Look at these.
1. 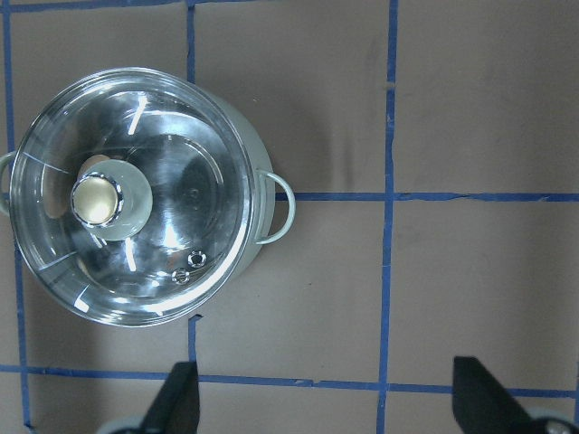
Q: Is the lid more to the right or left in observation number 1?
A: Left
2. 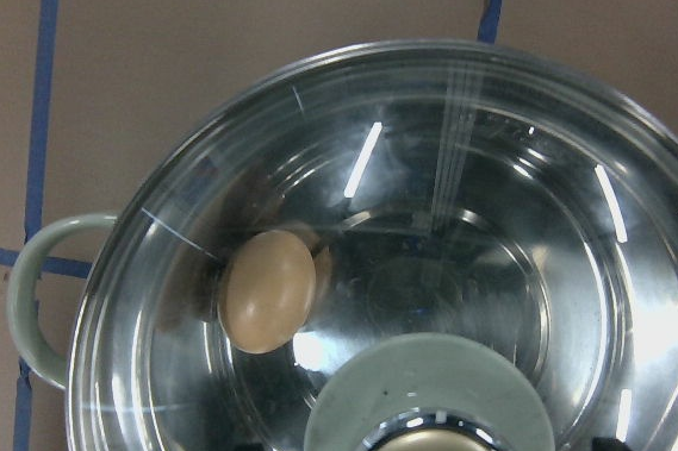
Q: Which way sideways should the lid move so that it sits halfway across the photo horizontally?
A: Left
